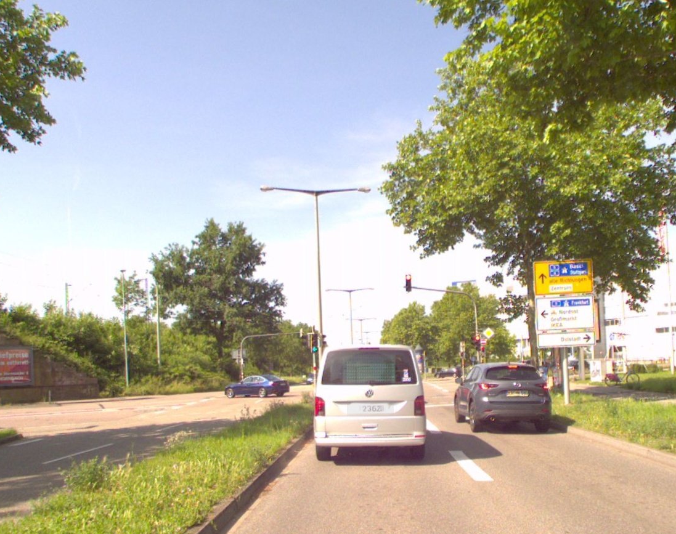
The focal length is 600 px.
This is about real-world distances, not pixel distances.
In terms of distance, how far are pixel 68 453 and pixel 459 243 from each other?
18275 mm

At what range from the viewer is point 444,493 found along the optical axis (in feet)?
22.6

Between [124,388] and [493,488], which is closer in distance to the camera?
[493,488]

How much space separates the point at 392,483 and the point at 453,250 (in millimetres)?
16390

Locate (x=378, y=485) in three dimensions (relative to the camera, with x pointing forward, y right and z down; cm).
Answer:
(745, 54, 280)

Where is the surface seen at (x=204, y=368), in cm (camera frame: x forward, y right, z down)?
(6347, -1406, 1074)

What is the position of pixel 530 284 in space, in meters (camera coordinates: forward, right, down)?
(23.71, 7.76, 0.71)

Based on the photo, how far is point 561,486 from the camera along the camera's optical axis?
7119mm

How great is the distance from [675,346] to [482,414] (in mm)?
27643

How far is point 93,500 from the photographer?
6.17 meters

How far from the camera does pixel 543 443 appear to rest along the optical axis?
37.1 ft

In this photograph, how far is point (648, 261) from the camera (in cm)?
1929

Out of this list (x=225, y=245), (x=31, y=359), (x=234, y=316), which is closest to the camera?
(x=31, y=359)

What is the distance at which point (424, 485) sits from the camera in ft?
24.4

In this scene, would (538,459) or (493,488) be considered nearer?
(493,488)

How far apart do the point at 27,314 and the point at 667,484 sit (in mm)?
50906

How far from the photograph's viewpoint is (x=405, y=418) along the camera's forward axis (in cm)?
899

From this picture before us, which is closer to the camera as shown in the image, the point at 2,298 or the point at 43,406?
the point at 43,406

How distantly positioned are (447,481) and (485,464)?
64.3 inches

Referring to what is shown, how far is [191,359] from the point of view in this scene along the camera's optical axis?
64340 millimetres

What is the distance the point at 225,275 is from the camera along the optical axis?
75.0 m

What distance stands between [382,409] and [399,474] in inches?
47.6

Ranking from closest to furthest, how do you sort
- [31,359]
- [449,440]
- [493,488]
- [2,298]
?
[493,488]
[449,440]
[31,359]
[2,298]
